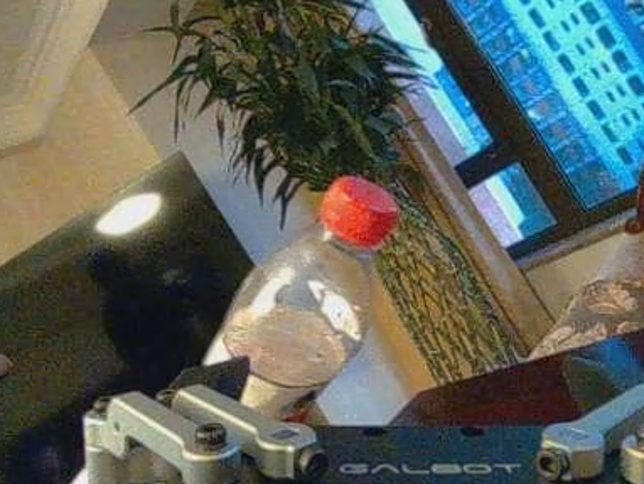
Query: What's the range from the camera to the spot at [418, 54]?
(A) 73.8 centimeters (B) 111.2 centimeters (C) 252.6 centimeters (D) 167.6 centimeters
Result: (C) 252.6 centimeters
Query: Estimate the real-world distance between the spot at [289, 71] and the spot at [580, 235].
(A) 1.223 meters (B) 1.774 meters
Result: (A) 1.223 meters
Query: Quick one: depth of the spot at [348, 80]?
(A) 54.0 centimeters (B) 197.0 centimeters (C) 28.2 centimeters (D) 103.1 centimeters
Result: (B) 197.0 centimeters
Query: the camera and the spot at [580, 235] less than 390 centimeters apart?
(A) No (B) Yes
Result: (B) Yes
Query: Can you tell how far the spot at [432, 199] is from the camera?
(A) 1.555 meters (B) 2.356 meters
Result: (B) 2.356 meters
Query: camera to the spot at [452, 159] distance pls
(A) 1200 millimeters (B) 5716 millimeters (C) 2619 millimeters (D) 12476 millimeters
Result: (C) 2619 millimeters
